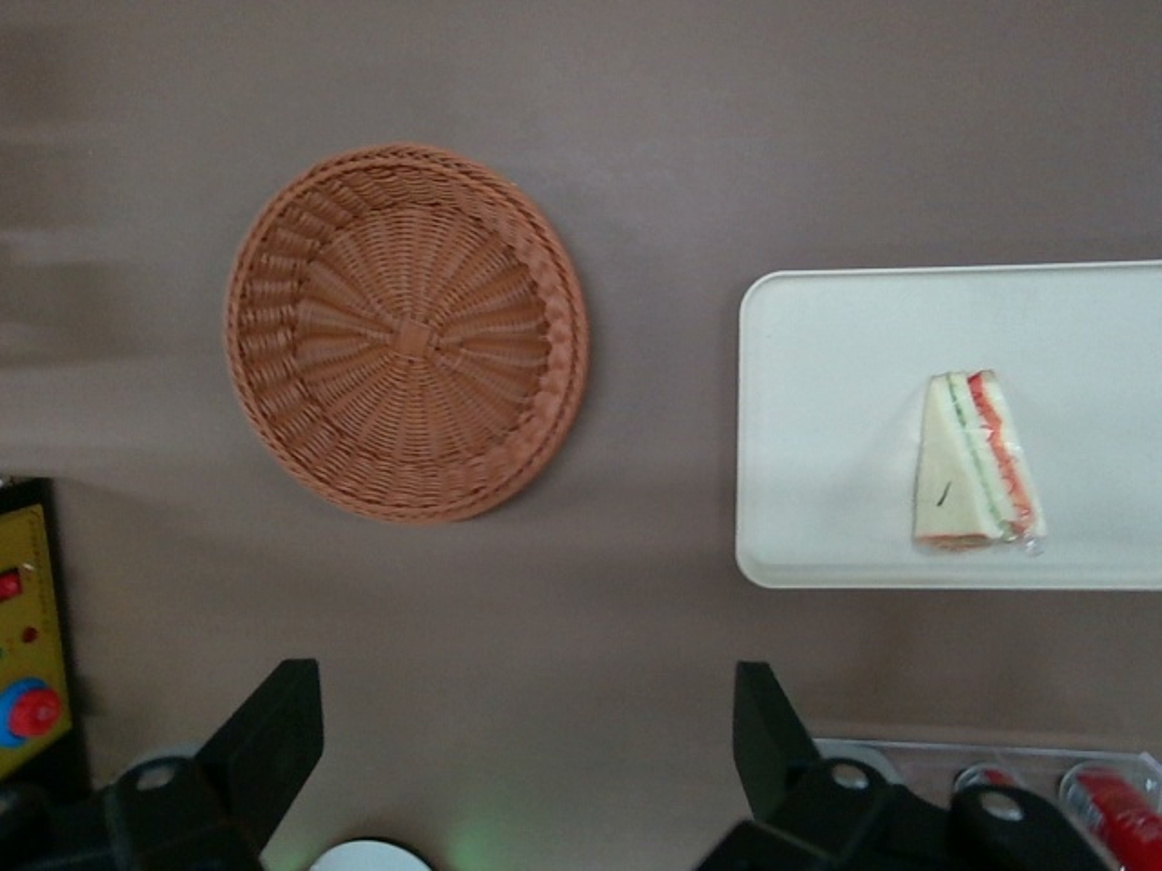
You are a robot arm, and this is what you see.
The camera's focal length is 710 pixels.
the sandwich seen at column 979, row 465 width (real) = 8.0 cm
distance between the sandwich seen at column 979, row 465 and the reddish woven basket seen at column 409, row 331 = 45.3 cm
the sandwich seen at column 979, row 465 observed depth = 51.4 cm
